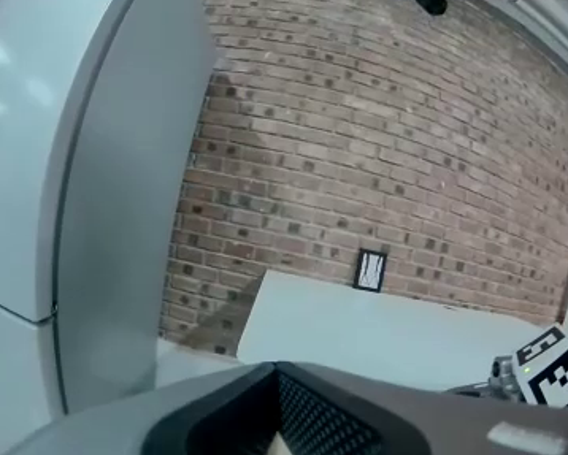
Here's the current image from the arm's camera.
(1) Give me the range from the camera to the point at column 448, row 64. Measure in centimeters. Return JSON.
Solution: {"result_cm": 88.3}
(2) What's the depth to the brick wall at pixel column 391, row 133? Measure in centimeters. Return JSON.
Solution: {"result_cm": 87.5}
(3) I'm wondering how far the point at column 164, row 53 is from the point at column 195, row 116. Measure in centimeters. Return JSON.
Solution: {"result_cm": 28.7}
(4) closer one? the point at column 262, row 222 / the point at column 121, row 108
Return JSON.
Solution: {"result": "point at column 121, row 108"}
